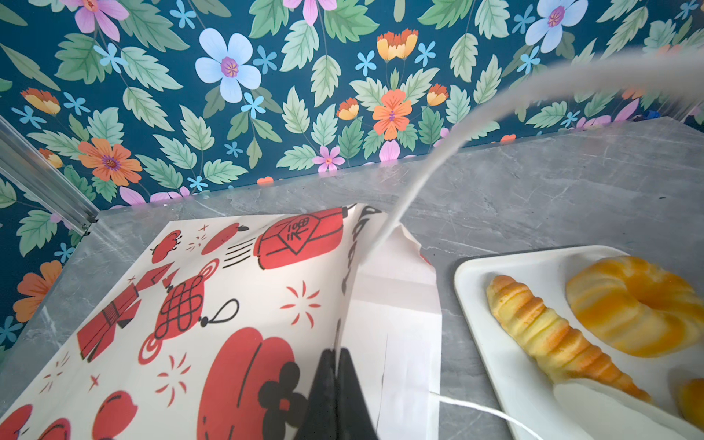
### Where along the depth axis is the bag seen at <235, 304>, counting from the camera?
0.148m.

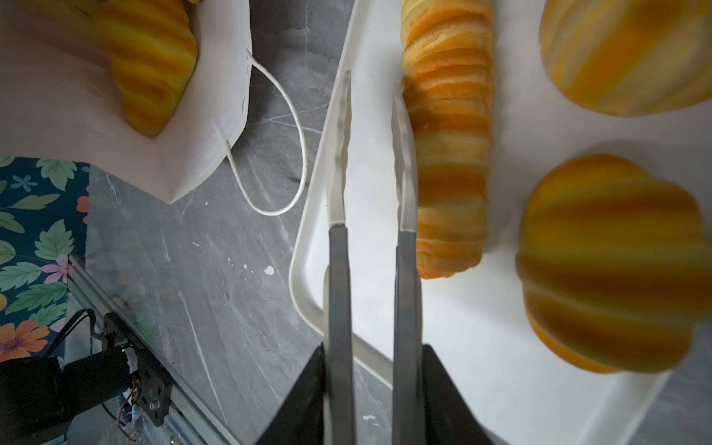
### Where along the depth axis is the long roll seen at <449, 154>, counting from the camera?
0.126m.

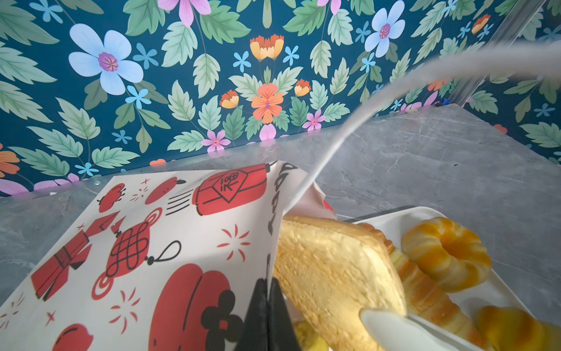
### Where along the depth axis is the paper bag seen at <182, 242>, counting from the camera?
0.150m.

